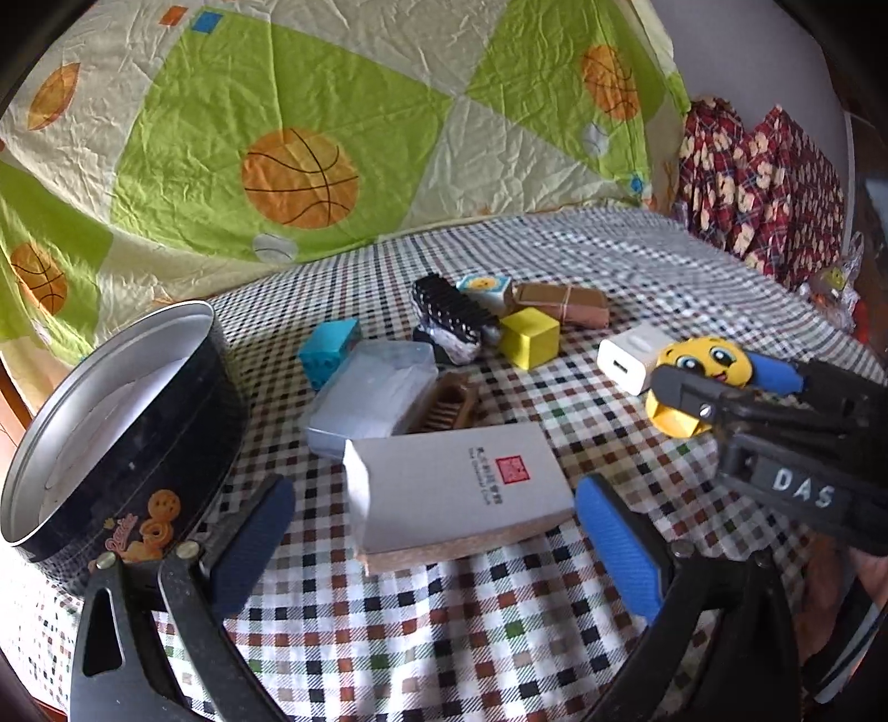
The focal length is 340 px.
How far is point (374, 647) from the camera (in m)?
0.095
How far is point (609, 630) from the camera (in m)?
0.086
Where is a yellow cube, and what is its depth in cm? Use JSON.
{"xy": [531, 334], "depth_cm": 19.6}
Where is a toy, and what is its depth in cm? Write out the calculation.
Pixel: (331, 342)
Edge pixels: (305, 374), (349, 319)
Apparent size = √((349 - 305)² + (374 - 319)²) = 70 px
True size ≈ 4.7 cm
Distance = focal length · true size / apparent size = 340 · 4.7 / 70 = 22.8 cm
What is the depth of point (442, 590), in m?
0.109
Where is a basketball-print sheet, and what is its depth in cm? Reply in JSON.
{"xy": [186, 149], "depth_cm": 27.9}
